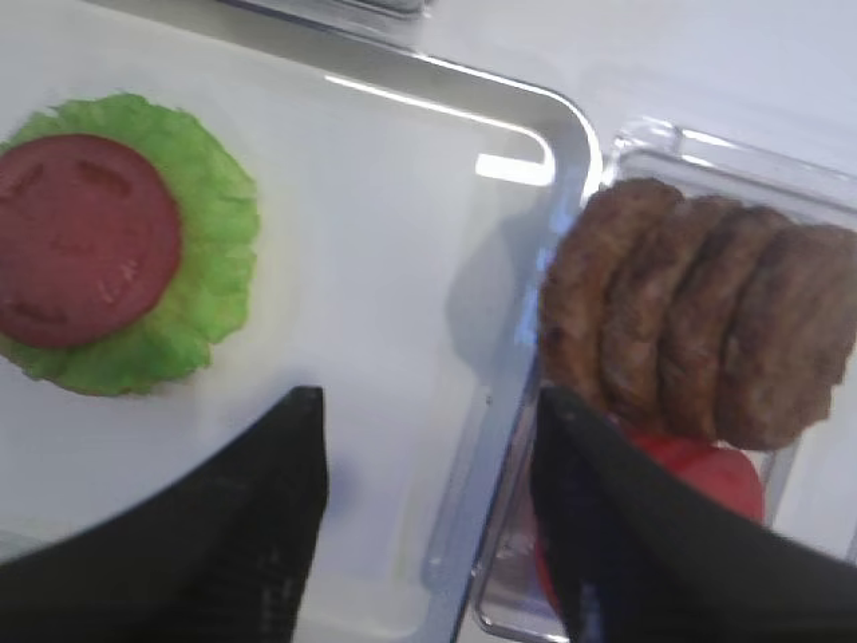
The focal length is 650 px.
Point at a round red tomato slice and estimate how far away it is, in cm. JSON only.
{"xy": [90, 227], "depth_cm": 24.0}
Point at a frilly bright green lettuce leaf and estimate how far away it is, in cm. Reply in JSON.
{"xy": [201, 308], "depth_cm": 26.2}
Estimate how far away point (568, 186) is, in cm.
28.4
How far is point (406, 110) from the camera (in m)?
0.282
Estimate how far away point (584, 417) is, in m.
0.105
